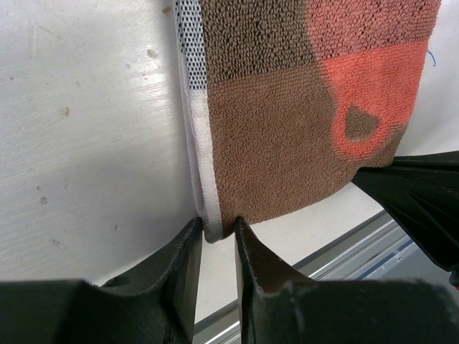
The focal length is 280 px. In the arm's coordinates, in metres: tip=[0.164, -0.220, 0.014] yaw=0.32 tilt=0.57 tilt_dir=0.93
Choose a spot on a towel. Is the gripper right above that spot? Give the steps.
Towel: pixel (300, 87)
Going straight down, the gripper lands at: (218, 220)
Gap right in the picture ~ 0.045 m
Gap up in the picture ~ 0.064 m
Picture right, in the arm's axes = (cos(yaw), sin(yaw)) = (cos(0.32), sin(0.32)) = (0.949, 0.315)
Picture up, in the arm's axes = (-sin(yaw), cos(yaw)) = (-0.315, 0.949)
Move = gap right * picture right + gap up * picture up = 0.045 * (0.949, 0.315) + 0.064 * (-0.315, 0.949) = (0.023, 0.075) m
Goal = tip + move = (0.164, -0.220) + (0.023, 0.075) = (0.187, -0.145) m
Distance to move = sqrt(0.023**2 + 0.075**2) = 0.078 m
Lined up (within 0.02 m)? 0.078 >= 0.02, so no
